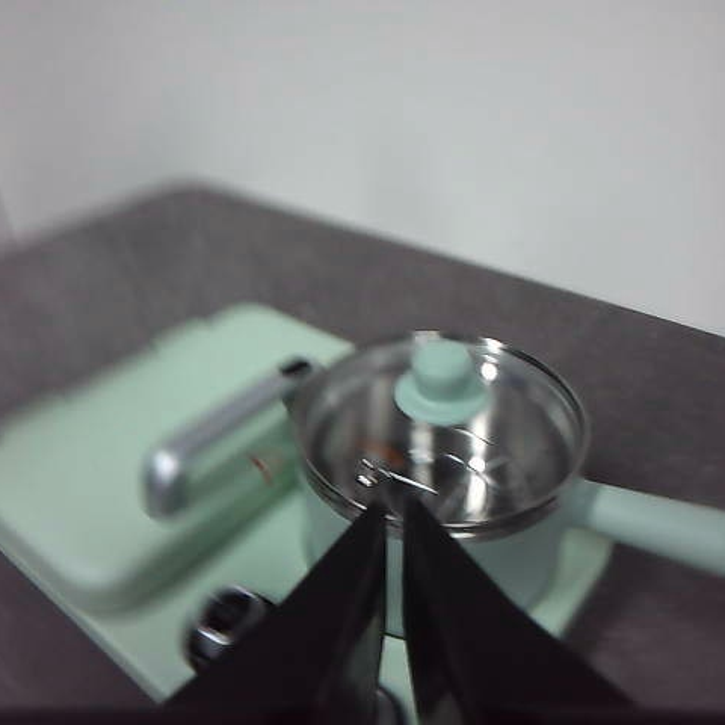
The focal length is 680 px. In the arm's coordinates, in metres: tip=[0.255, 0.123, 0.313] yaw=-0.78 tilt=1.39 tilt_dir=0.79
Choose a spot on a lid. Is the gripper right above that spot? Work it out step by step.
Lid: at (434, 434)
Spot straight below the gripper: below the image
Gap right in the image ≈ 0.019 m
Gap up in the image ≈ 0.190 m
Image right, in the arm's axes = (cos(yaw), sin(yaw)) = (cos(-0.78), sin(-0.78)) = (0.711, -0.703)
Image up, in the arm's axes = (-sin(yaw), cos(yaw)) = (0.703, 0.711)
Move = gap right * image right + gap up * image up = 0.019 * (0.711, -0.703) + 0.190 * (0.703, 0.711) = (0.147, 0.122) m
New position = tip + move = (0.255, 0.123) + (0.147, 0.122) = (0.402, 0.245) m
Length of the move = sqrt(0.147^2 + 0.122^2) = 0.191 m
Lined up (within 0.02 m)? 0.191 >= 0.02, so no
